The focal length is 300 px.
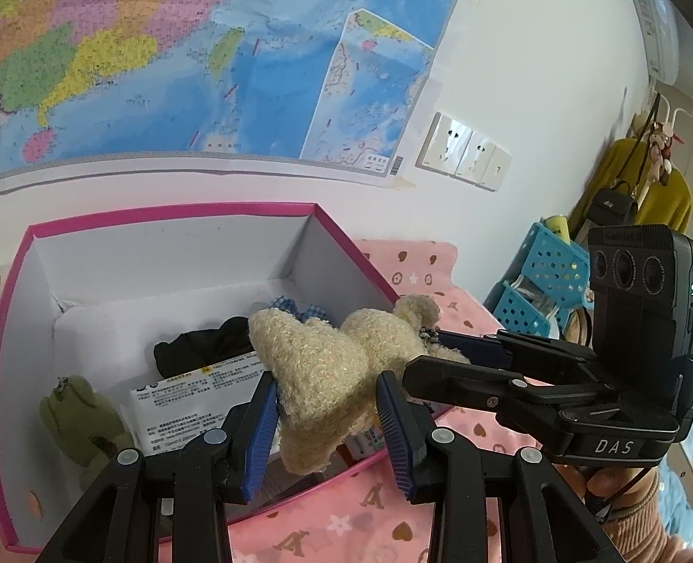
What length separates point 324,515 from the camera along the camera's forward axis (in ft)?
0.586

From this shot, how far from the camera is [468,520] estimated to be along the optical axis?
4.5cm

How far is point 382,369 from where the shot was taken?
0.121 meters

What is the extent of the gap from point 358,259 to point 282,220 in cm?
9.2

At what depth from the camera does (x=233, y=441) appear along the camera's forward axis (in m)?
0.072

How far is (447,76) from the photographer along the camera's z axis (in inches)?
12.45

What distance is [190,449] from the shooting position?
0.211ft

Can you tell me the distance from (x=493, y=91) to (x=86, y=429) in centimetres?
60.1

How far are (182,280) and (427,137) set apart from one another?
356 millimetres

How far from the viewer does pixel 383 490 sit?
0.209 meters

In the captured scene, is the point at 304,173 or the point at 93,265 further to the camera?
the point at 304,173

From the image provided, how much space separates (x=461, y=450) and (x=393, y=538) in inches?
7.48

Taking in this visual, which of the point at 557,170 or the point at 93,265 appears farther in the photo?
the point at 557,170

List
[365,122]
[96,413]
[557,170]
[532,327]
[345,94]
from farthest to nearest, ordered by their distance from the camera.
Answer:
1. [532,327]
2. [557,170]
3. [365,122]
4. [345,94]
5. [96,413]

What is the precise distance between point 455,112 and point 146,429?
48.3 cm

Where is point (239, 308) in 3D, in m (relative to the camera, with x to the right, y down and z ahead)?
(-0.113, 0.028, 0.306)

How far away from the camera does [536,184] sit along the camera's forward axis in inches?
24.31

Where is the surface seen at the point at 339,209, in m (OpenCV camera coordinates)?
(-0.009, -0.093, 0.385)

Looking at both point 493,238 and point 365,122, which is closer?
point 365,122

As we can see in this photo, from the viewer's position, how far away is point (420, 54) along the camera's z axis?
0.916 feet

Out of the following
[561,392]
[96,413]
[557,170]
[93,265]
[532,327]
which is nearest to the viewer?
[561,392]

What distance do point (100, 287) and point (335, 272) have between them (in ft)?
0.791

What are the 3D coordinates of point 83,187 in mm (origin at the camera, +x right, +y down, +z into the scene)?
(-241, -93, 191)
